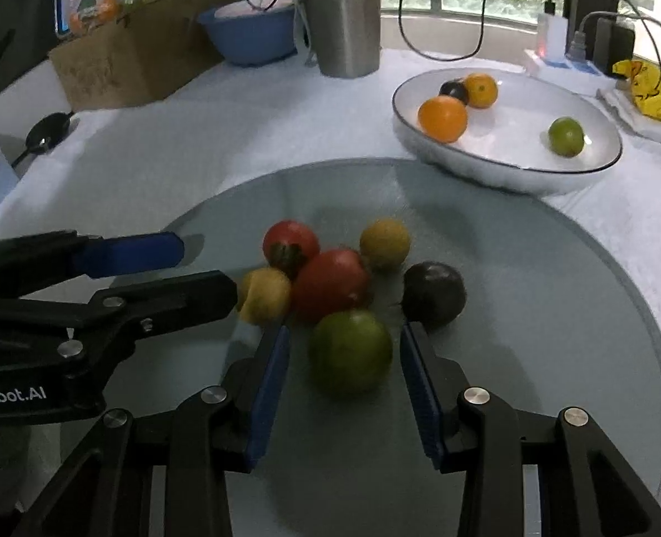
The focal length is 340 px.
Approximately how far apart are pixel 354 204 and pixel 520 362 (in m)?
0.127

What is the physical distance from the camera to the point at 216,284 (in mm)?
121

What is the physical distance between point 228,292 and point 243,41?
0.376m

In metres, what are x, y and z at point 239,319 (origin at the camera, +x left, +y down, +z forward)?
(0.044, 0.025, 0.160)

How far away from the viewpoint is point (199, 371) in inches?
5.69

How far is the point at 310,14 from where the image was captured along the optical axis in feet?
0.933

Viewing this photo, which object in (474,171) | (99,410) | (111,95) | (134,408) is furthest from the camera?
(111,95)

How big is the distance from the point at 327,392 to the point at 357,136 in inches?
7.70

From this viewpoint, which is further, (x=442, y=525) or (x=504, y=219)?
(x=504, y=219)

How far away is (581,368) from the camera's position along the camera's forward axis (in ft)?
0.378

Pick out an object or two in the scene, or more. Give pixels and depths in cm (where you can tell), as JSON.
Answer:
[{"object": "white plate", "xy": [599, 167]}, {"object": "blue bowl", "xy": [249, 28], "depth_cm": 33.1}, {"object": "round glass disc", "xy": [571, 350]}, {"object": "cardboard box", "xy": [144, 50], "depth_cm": 31.0}, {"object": "yellow bag", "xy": [652, 98]}, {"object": "steel tumbler", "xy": [341, 11], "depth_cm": 27.0}]

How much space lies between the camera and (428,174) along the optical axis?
208 mm

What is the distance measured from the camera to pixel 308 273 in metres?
0.143

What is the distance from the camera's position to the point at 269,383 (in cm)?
9.0

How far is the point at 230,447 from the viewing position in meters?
0.067

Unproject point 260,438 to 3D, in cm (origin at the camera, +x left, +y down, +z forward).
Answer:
(1.7, 4.2, 7.6)

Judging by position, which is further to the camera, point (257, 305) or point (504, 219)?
point (504, 219)

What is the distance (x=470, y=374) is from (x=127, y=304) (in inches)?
5.12
